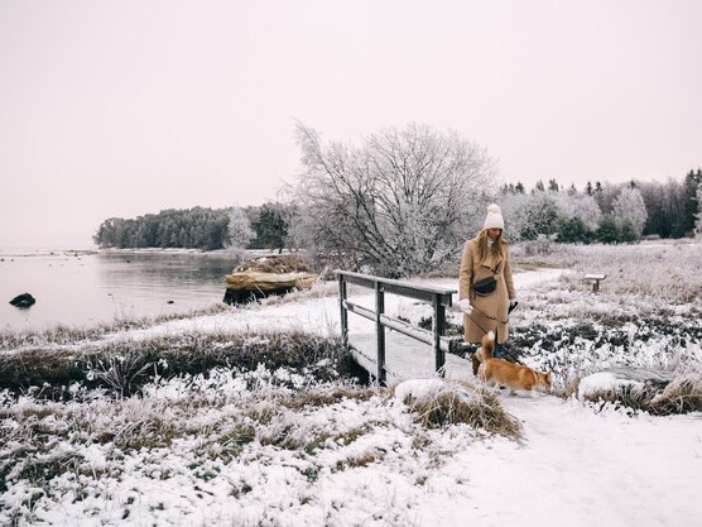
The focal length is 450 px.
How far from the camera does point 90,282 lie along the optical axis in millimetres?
34189

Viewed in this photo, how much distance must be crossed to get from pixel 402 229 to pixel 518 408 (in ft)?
54.9

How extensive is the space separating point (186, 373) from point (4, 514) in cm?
512

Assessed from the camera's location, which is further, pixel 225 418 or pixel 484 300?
pixel 484 300

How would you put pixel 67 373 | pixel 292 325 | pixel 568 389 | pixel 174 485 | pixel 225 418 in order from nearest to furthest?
pixel 174 485 < pixel 225 418 < pixel 568 389 < pixel 67 373 < pixel 292 325

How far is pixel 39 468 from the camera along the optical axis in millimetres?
2968

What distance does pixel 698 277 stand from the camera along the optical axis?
1285cm

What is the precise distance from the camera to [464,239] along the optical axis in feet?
67.3

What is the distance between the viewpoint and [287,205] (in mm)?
20584

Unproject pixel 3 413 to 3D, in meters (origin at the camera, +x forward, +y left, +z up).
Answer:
(3.99, 3.06, -1.32)

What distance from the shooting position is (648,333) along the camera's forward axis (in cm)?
845

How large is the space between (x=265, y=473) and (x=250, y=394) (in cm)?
202

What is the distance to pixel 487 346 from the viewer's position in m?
4.72

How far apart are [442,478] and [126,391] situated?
5.86 m

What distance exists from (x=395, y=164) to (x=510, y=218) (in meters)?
6.64

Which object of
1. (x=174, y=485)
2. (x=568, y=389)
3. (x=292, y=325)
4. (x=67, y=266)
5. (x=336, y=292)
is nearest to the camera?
(x=174, y=485)

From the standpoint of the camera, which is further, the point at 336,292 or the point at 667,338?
the point at 336,292

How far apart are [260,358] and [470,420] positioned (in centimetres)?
488

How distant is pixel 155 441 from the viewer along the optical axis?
11.1ft

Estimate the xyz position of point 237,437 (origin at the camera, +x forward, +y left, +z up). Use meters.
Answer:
(3.47, 0.87, -1.35)

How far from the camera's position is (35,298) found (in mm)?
25292

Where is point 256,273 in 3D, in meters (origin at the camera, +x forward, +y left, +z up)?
(21.57, 4.51, -0.48)

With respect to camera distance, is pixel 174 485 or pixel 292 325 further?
pixel 292 325
